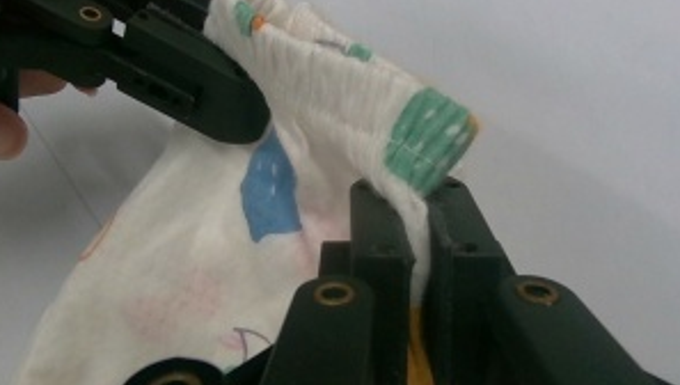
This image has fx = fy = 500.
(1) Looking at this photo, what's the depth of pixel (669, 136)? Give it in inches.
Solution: Roughly 7.1in from the viewpoint.
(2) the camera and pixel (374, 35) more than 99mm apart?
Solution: Yes.
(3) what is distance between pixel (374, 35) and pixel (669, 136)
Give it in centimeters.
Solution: It's about 13.5cm.
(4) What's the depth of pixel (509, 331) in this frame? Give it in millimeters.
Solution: 65mm, roughly.
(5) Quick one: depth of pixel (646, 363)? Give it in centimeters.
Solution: 14.3cm.
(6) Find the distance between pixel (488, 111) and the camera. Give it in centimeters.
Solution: Estimated at 20.3cm.
